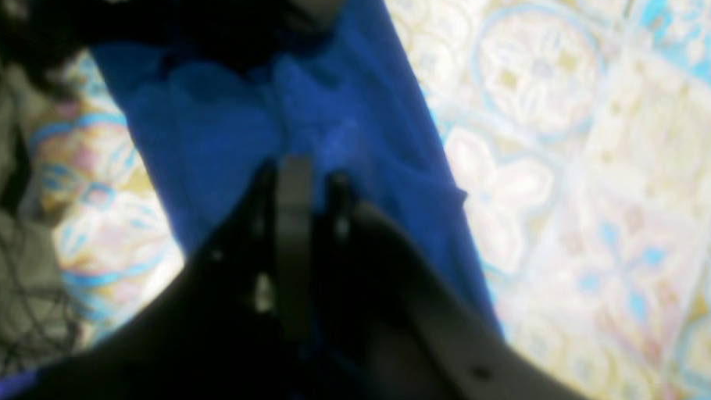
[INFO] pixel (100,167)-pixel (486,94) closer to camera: Pixel (100,167).
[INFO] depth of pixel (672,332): 10.0 in.
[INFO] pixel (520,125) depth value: 10.1 in.
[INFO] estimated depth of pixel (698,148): 11.0 in.
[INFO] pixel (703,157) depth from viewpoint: 10.9 in.
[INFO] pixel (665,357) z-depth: 9.8 in.
